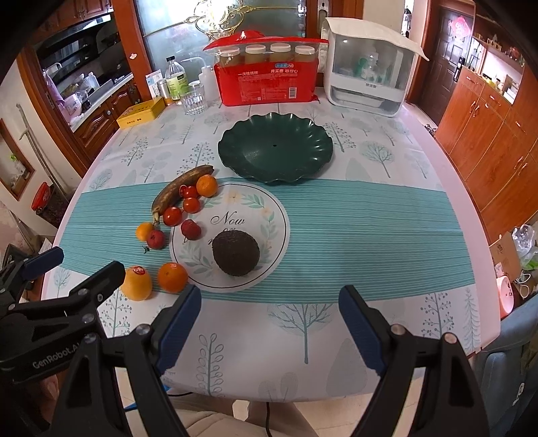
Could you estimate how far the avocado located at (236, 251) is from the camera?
About 0.257 metres.
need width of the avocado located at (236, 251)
About 0.061 metres.
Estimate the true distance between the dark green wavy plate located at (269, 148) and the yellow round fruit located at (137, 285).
About 0.363 metres.
